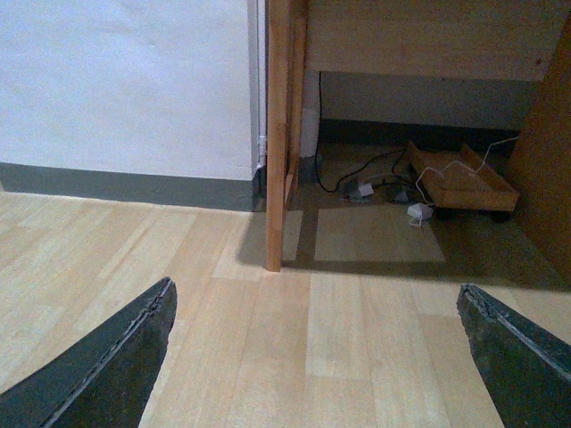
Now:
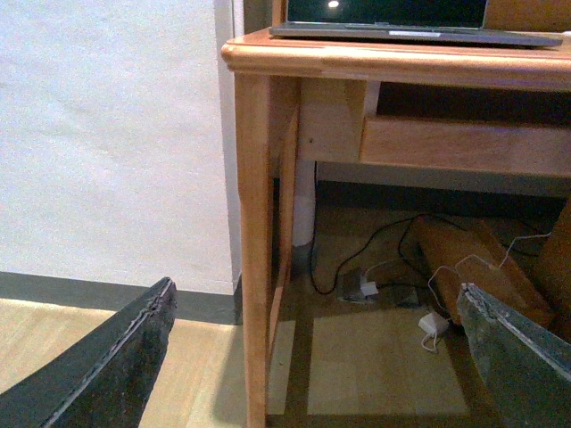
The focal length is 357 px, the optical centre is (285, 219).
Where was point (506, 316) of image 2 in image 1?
on the gripper
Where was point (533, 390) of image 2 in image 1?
on the gripper
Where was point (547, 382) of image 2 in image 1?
on the gripper
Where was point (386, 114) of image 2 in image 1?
moved
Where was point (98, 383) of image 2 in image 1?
on the gripper
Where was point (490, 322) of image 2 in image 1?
on the gripper
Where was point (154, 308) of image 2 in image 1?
on the gripper
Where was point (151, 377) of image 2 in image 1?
on the gripper
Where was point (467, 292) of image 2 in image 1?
on the gripper
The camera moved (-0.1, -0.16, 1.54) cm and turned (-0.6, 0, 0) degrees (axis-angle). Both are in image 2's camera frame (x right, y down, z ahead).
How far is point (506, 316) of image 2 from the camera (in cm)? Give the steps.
In image 1: it moves with the camera, so can't triangulate
Depth ~ 8.4 cm
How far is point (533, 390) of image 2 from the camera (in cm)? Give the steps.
In image 1: it moves with the camera, so can't triangulate
Depth ~ 7.5 cm
